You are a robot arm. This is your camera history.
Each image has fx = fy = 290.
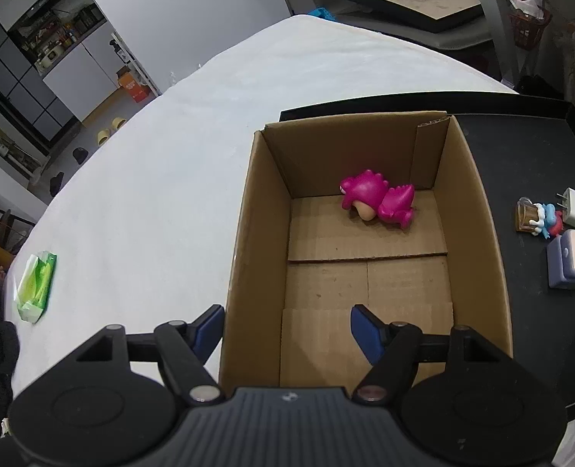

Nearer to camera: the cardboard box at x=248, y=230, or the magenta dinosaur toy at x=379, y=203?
the cardboard box
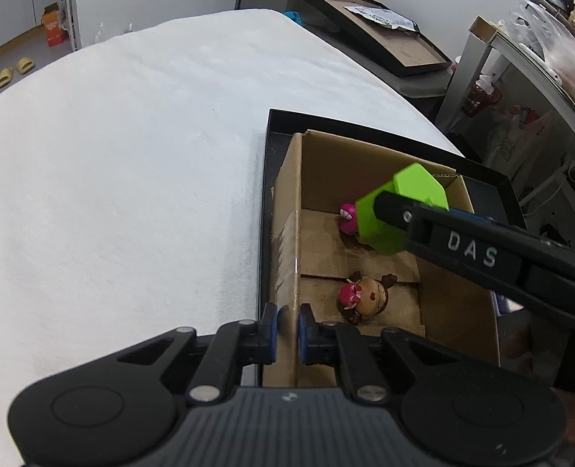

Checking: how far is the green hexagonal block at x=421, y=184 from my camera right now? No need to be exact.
~17 centimetres
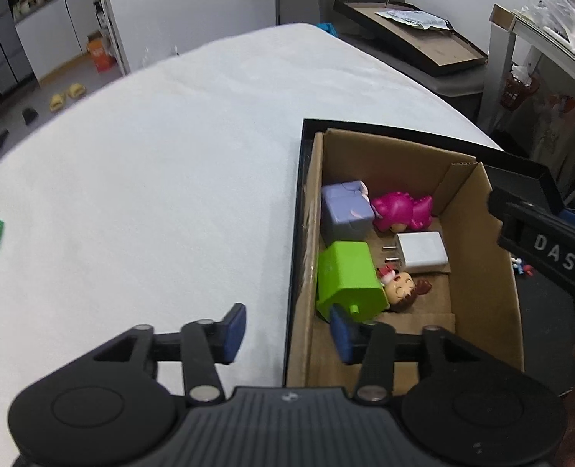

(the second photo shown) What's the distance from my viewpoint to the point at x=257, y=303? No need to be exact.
~22 centimetres
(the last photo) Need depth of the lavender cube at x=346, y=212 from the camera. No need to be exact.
~23 centimetres
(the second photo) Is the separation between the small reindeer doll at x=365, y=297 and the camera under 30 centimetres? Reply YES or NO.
YES
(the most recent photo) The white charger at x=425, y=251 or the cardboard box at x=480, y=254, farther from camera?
the white charger
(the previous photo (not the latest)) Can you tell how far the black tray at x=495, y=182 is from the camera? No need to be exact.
~38 centimetres
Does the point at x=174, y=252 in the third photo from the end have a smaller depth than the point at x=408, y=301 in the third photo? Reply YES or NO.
NO
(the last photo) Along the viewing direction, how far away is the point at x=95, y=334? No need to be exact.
~22 centimetres
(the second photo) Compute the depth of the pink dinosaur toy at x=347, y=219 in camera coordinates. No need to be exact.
~25 centimetres
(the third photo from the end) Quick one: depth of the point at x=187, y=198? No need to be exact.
~35 centimetres
